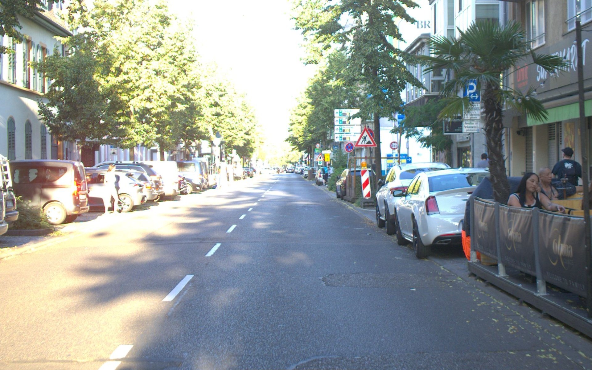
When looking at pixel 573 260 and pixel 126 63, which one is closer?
pixel 573 260

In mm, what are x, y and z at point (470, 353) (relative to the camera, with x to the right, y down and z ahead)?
(1468, 1422, 8798)

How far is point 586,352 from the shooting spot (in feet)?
28.9

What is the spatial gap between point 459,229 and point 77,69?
109 feet

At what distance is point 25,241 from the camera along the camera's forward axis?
22621 millimetres

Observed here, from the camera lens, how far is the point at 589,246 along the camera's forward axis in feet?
30.5

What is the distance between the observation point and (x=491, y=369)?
8.02 metres

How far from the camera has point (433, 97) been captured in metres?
47.8

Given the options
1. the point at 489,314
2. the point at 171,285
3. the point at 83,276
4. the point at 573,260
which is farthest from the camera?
the point at 83,276

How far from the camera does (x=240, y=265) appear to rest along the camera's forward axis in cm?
1663

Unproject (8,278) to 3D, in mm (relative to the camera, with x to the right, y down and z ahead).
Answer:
(-4106, 1386, 15205)

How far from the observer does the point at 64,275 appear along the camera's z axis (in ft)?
50.5

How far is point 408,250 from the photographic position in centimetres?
1992

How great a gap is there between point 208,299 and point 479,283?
392cm

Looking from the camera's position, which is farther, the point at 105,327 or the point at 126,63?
the point at 126,63

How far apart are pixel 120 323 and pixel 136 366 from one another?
90.0 inches

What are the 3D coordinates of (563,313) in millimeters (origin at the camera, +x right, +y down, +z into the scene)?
(2565, 1248, 10062)

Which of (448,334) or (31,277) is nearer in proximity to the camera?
(448,334)

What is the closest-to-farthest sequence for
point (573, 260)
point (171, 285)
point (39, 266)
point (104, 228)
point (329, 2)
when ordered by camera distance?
point (573, 260), point (171, 285), point (39, 266), point (104, 228), point (329, 2)

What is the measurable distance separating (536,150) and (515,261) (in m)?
23.0

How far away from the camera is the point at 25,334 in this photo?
9.82m

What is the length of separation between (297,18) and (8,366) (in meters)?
31.9

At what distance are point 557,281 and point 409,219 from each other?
33.8 ft
